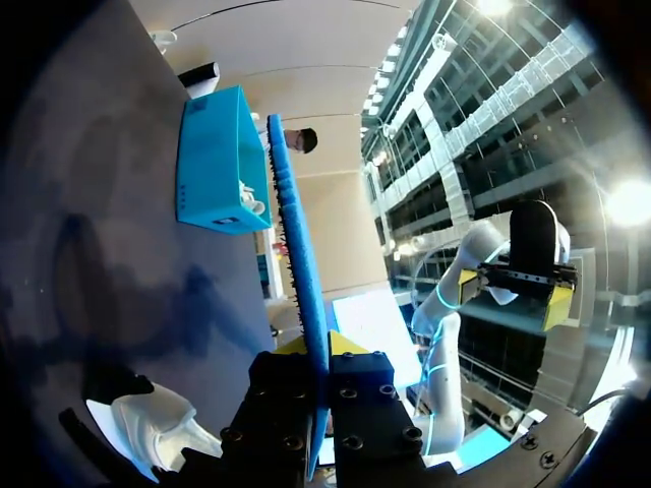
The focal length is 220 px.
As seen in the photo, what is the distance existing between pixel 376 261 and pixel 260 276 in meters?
1.363

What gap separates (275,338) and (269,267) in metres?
0.616

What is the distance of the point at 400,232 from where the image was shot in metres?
6.774

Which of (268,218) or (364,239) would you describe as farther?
(364,239)

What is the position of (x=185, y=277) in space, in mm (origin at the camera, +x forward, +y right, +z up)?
(354, -268, -55)

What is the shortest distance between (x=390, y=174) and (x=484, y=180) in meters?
3.455

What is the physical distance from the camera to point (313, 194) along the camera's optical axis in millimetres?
2668

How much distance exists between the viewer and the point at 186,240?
0.377 metres

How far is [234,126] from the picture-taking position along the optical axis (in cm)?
34.8

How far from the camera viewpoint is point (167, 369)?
0.221m

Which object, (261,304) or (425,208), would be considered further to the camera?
(425,208)

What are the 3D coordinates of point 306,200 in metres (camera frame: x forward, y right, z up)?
(2.640, -0.213, 0.600)

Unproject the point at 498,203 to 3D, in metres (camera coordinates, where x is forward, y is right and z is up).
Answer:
(3.484, 3.838, 0.987)

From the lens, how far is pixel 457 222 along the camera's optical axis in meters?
4.276

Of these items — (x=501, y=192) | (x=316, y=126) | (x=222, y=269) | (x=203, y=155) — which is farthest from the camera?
(x=501, y=192)

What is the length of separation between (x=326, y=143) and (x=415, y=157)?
422.8 centimetres

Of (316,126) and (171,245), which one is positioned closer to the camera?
(171,245)

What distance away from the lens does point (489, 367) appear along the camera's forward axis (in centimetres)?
352.1

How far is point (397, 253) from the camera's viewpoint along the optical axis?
23.036 feet

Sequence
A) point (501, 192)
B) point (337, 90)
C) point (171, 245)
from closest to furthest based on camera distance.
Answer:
point (171, 245), point (337, 90), point (501, 192)

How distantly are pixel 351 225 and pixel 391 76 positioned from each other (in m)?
4.718

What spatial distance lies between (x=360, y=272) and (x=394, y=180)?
510.0 centimetres

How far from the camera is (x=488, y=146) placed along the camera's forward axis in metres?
3.290
